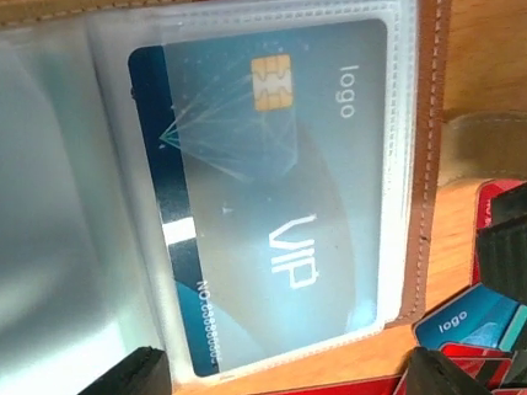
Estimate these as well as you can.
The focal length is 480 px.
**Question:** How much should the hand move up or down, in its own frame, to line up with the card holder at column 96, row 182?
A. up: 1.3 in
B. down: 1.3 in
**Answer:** A. up: 1.3 in

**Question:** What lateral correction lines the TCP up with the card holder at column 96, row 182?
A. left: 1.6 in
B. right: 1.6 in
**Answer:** A. left: 1.6 in

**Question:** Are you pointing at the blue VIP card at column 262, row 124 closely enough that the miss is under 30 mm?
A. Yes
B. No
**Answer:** B. No

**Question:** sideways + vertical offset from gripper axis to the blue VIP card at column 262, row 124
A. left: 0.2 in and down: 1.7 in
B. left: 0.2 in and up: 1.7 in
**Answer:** B. left: 0.2 in and up: 1.7 in

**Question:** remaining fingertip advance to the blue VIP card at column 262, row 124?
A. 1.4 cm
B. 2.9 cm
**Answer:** B. 2.9 cm

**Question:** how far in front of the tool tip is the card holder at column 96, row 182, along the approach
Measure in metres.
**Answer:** 0.021 m.

